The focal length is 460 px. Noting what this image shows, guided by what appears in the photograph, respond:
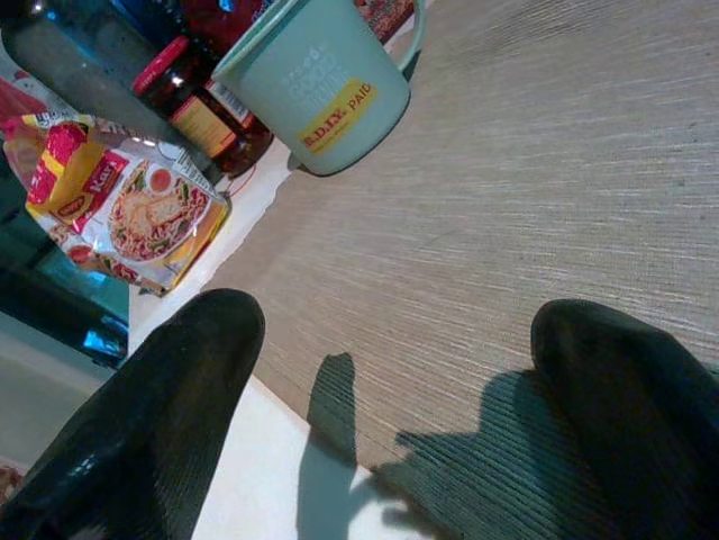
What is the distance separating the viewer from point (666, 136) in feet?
0.395

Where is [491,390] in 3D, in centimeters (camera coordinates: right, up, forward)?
(3.0, -2.8, 10.9)

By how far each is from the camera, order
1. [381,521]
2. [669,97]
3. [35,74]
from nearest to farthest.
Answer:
[381,521]
[669,97]
[35,74]

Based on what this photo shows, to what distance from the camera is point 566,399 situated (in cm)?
8.9

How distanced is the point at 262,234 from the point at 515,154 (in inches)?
6.51

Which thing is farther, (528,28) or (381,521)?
(528,28)

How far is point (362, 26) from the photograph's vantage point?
0.230 m

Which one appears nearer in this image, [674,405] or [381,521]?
[674,405]

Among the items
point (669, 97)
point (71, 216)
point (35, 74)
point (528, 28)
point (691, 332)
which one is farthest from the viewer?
point (35, 74)

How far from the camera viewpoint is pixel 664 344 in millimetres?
70

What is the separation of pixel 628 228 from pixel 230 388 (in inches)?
3.85

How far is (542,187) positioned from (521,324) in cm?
4.9

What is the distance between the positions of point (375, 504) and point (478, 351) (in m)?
0.045

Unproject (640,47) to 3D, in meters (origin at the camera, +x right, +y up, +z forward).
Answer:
(0.090, 0.073, 0.150)

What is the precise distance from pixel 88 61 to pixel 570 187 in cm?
40.9

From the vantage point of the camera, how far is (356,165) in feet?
0.809

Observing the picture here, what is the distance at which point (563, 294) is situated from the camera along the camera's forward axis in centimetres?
11.2

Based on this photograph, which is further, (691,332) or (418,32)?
(418,32)

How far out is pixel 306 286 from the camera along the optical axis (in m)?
0.203

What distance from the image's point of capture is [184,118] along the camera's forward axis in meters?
0.373

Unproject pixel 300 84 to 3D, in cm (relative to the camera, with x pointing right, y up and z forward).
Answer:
(-3.2, 9.2, 22.6)

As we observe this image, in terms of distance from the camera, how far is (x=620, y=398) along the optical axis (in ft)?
0.235
